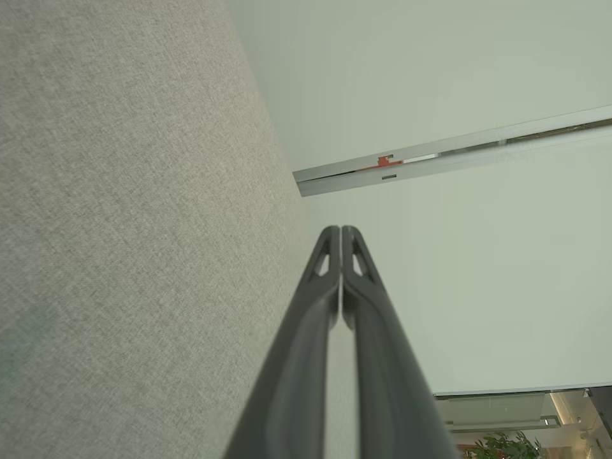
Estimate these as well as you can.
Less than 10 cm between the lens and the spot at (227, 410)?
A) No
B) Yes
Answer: A) No
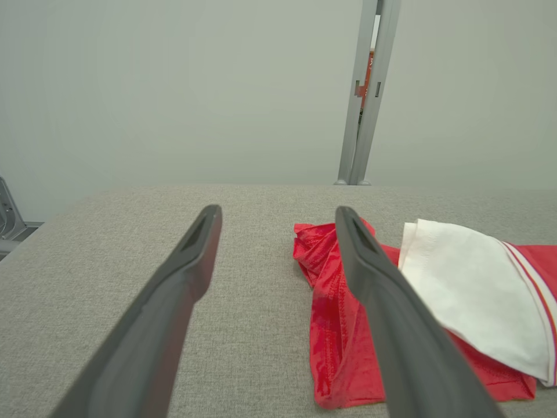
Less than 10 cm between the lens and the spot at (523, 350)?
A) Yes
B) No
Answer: B) No
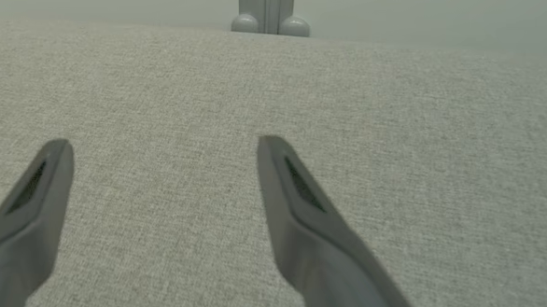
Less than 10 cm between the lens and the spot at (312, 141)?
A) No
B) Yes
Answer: A) No
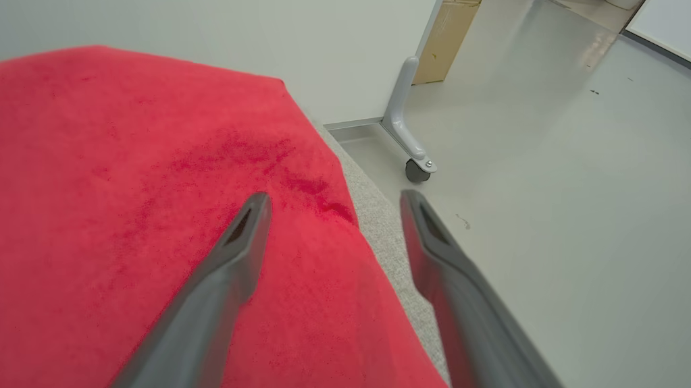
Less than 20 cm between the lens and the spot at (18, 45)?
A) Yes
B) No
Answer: B) No
